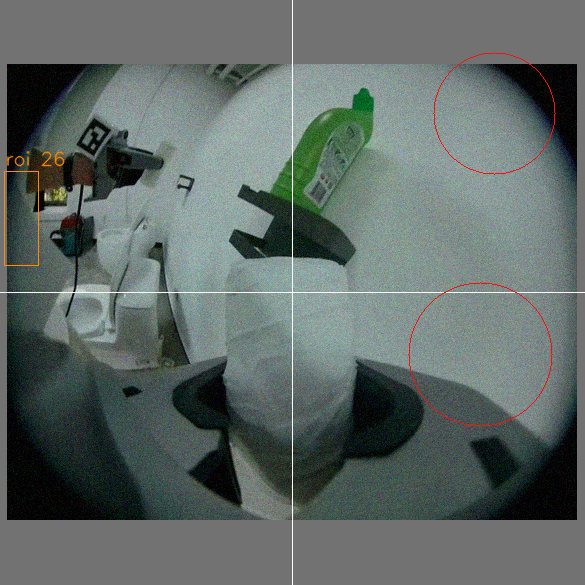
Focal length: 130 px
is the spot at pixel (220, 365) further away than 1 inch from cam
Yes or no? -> Yes
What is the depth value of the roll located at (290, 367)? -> By my estimate, the roll located at (290, 367) is 2.7 inches from the camera.
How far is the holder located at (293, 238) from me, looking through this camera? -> The estimated depth of the holder located at (293, 238) from the camera is 8.7 inches.
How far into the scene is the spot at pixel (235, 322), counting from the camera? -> Looking through the camera, the spot at pixel (235, 322) is about 3.1 inches away.
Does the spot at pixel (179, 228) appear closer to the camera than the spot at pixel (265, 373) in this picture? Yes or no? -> No
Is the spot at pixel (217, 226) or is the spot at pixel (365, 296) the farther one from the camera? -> Comparing how far the spot at pixel (217, 226) and the spot at pixel (365, 296) are from the camera, the farther is the spot at pixel (217, 226).
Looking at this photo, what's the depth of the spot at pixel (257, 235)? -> The spot at pixel (257, 235) is at a depth of 10.8 inches.
